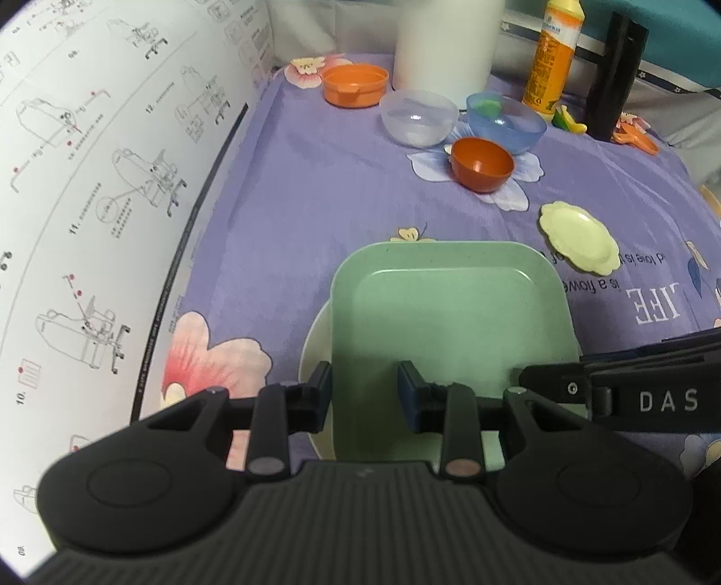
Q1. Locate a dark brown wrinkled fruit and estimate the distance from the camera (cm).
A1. Not in the image.

